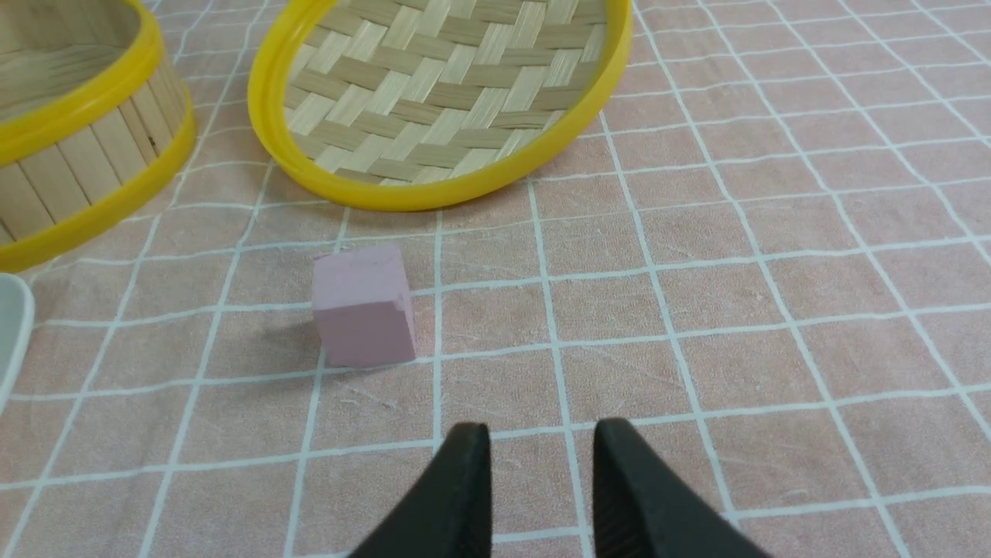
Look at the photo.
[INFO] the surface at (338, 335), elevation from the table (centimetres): 2.0
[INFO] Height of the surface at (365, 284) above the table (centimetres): 3.4
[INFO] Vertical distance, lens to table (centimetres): 21.3
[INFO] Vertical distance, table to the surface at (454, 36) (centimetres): 3.2
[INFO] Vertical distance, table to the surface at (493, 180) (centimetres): 1.5
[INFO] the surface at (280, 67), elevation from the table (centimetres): 2.4
